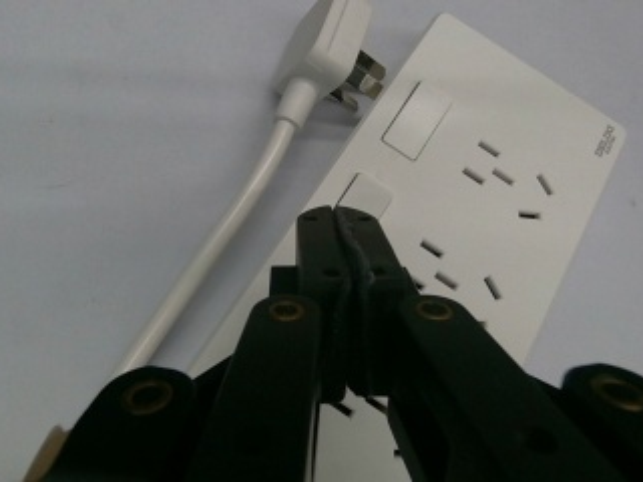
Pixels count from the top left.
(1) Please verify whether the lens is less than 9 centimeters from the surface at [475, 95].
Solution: No.
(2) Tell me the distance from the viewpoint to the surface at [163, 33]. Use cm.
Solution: 17.1 centimeters.
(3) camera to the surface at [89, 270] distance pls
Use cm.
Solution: 14.5 centimeters.
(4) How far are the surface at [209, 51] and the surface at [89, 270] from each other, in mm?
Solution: 97 millimeters.
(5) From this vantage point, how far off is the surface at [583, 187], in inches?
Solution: 6.2 inches.
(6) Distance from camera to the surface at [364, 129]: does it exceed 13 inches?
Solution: No.
